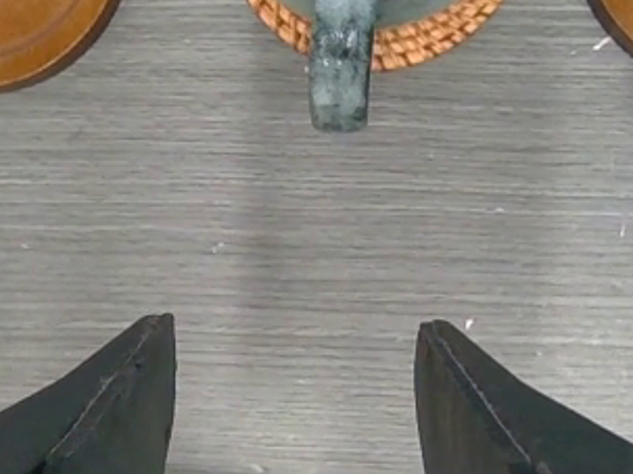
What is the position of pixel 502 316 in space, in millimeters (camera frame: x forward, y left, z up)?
(291, -66, -28)

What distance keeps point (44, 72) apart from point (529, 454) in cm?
25.6

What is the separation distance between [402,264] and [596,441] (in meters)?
0.20

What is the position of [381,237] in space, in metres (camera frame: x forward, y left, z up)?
(0.294, -0.023, 0.000)

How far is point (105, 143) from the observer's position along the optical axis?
30.1cm

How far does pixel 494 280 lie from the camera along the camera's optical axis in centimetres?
29.1

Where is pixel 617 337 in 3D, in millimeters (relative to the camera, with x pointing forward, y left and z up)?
(288, -105, -35)

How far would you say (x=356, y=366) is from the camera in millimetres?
293

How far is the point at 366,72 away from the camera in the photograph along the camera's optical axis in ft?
0.70

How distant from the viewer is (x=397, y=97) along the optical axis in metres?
0.29

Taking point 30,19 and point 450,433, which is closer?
point 450,433

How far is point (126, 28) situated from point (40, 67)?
3.4 centimetres

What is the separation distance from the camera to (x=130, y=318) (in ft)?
0.98

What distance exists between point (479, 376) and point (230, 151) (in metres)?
0.20

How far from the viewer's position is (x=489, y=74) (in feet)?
0.96

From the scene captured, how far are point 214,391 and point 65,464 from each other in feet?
0.71

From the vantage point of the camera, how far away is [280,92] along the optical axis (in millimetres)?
298

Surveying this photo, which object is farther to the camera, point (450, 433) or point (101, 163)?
point (101, 163)

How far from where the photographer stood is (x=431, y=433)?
0.424 feet

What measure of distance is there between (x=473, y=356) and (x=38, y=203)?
0.22 meters

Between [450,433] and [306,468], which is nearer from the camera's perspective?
[450,433]
